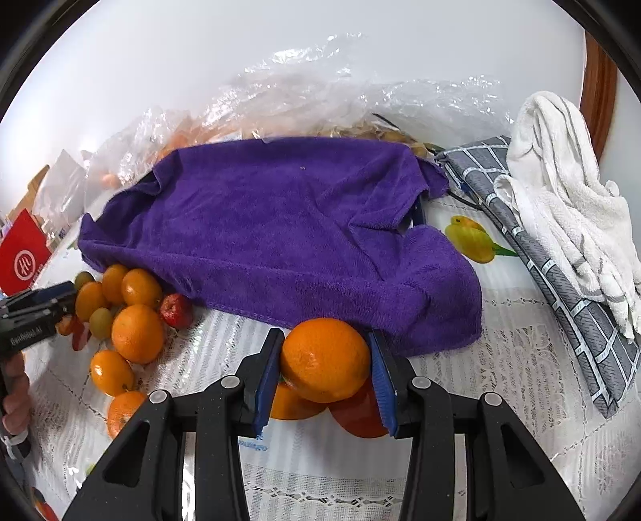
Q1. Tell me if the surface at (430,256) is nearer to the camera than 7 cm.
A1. nope

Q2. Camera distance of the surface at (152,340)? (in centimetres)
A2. ~12.1 cm

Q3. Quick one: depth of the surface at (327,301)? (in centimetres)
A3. ~12.6 cm

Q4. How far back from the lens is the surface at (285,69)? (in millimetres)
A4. ~259 mm

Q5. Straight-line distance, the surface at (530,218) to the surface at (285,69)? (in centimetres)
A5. ~35.0 cm

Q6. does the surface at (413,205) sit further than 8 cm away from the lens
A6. yep

